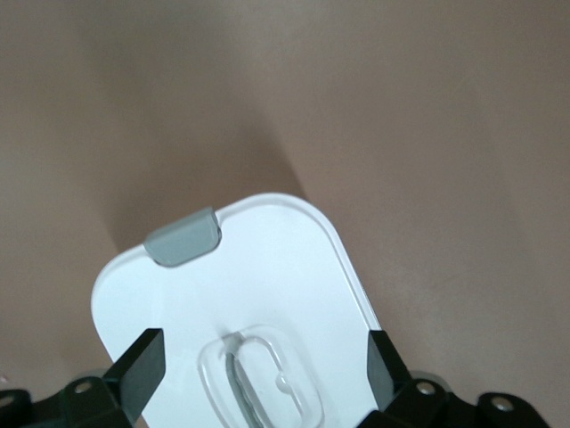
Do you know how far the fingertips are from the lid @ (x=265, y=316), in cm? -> 13.9
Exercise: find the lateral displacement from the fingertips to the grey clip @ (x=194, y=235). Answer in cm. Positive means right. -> -6.6
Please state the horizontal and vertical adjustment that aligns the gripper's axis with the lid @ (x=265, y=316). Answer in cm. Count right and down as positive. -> (-0.9, 3.6)
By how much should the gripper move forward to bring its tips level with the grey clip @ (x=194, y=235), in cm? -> 12.3
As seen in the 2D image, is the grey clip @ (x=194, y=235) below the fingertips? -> no
